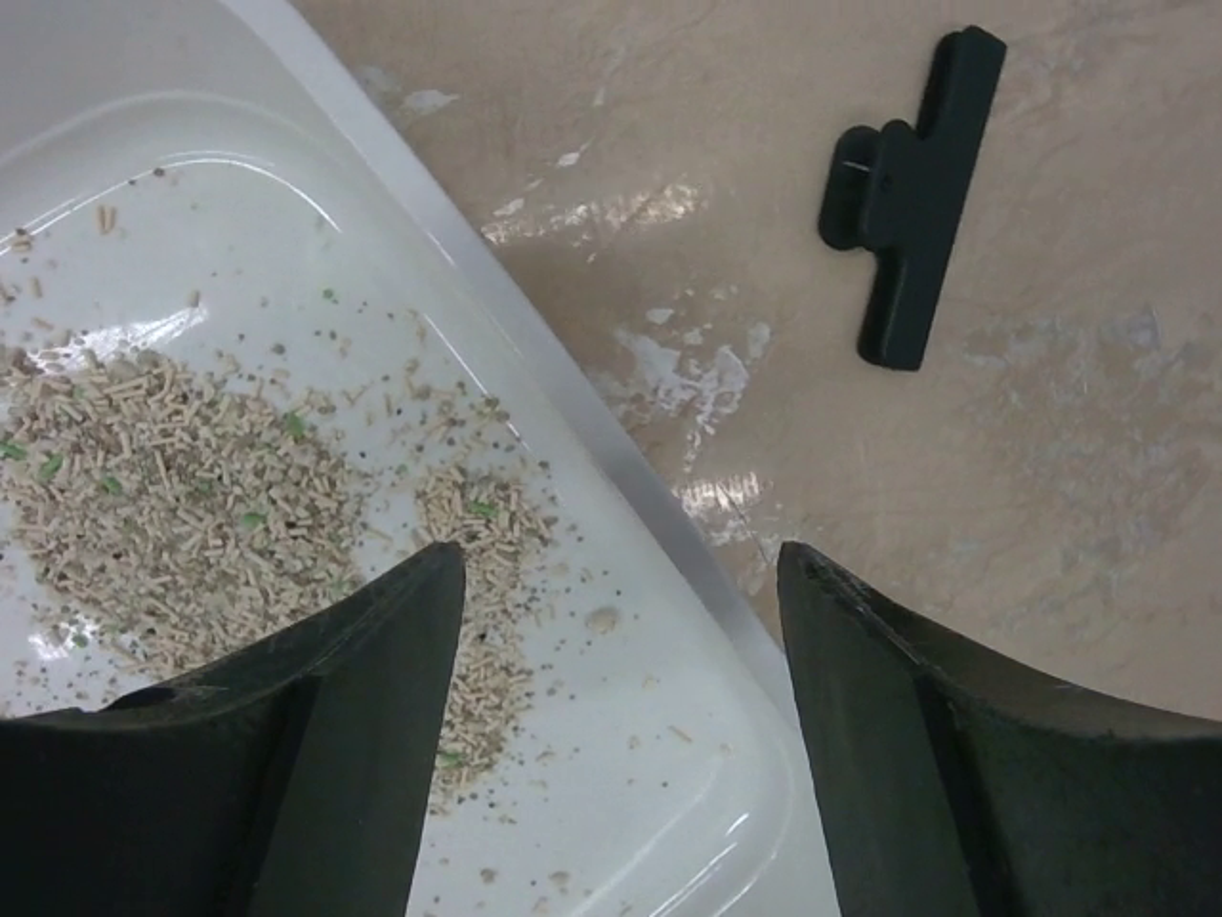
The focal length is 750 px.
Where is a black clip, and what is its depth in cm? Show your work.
Location: (915, 191)
Opposite edges: (830, 170), (962, 206)
Size in pixels = √((962 − 830)² + (206 − 170)²) = 137 px
True size ≈ 4.3 cm
Depth = focal length × true size / size in pixels = 750 × 4.3 / 137 = 23.5 cm
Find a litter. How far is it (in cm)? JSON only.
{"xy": [174, 497], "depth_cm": 22.3}
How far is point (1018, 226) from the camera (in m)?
0.245
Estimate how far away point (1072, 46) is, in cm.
23.4
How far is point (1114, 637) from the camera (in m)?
0.290
